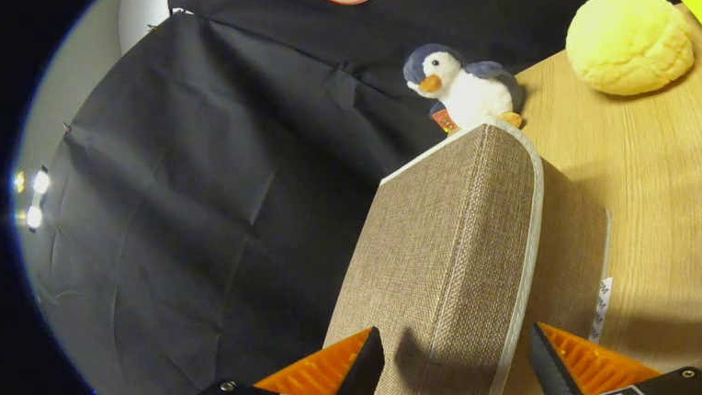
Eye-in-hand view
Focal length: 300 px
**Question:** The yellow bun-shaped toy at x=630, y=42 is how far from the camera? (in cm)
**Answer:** The yellow bun-shaped toy at x=630, y=42 sits about 16.3 centimeters away.

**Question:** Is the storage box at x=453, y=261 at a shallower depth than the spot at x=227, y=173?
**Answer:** yes

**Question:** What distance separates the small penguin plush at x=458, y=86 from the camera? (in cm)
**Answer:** It's roughly 43.8 centimeters from the lens.

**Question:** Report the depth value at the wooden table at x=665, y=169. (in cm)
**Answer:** Approximately 16.5 centimeters.

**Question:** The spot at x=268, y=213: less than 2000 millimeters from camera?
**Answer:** yes

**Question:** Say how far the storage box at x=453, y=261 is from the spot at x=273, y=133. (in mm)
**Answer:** The distance is about 867 millimeters.

